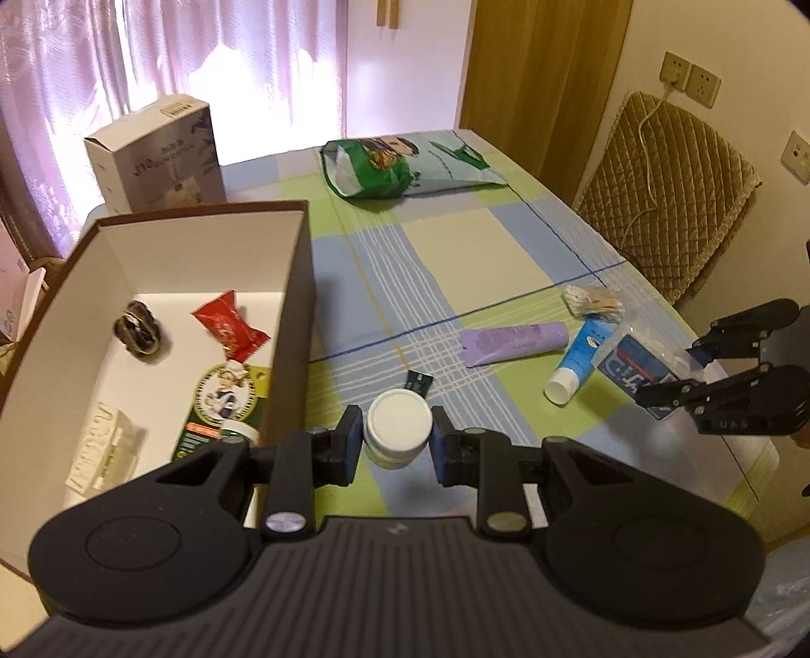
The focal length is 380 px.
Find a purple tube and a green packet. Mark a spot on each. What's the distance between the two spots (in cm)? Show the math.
Purple tube: pixel (514, 342), depth ≈ 35.8 cm
Green packet: pixel (223, 405), depth ≈ 30.8 cm
Gap across the image ≈ 27.7 cm
Depth gap = 35.8 − 30.8 = 5.0 cm
Total distance = √(gap across the image² + depth gap²) = √(27.7² + 5.0²) = 28.1 cm
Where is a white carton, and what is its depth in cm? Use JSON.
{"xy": [157, 152], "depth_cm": 32.0}
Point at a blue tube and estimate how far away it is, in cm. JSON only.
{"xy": [579, 365], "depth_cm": 33.2}
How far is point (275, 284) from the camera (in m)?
0.39
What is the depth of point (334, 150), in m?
0.54
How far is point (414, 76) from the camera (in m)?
0.82
